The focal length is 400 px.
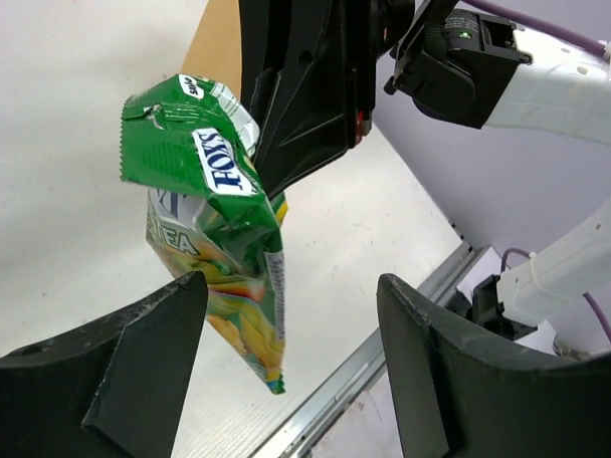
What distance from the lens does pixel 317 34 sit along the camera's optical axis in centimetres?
18.9

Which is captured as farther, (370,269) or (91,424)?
(370,269)

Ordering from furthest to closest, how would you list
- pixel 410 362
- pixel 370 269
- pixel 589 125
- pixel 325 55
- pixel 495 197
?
pixel 495 197
pixel 370 269
pixel 589 125
pixel 325 55
pixel 410 362

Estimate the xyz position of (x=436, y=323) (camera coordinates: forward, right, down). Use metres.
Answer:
(0.092, 0.031, 0.022)

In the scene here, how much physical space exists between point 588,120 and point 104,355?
1.134ft

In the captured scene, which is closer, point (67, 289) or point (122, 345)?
point (122, 345)

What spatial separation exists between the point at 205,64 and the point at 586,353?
0.87 m

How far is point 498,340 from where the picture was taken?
83 mm

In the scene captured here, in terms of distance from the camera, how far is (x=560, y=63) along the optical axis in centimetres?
27.1

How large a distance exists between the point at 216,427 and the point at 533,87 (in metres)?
0.41

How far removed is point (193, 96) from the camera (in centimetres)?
15.9

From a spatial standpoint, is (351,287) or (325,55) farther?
(351,287)

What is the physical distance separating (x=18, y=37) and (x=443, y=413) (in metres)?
0.62

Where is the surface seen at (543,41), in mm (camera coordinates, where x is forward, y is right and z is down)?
(281, 169, -133)

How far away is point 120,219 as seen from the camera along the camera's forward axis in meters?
0.45

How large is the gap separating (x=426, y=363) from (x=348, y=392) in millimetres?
442

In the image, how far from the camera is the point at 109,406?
7.8 centimetres

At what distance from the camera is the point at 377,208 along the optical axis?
0.70 meters

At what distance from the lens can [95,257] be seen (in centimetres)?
41.2

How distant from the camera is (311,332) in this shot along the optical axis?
50.6 centimetres

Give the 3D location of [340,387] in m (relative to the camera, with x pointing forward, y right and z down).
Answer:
(0.491, 0.044, 0.199)

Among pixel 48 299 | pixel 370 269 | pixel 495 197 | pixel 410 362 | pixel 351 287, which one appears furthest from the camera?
pixel 495 197

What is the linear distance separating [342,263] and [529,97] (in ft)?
1.18
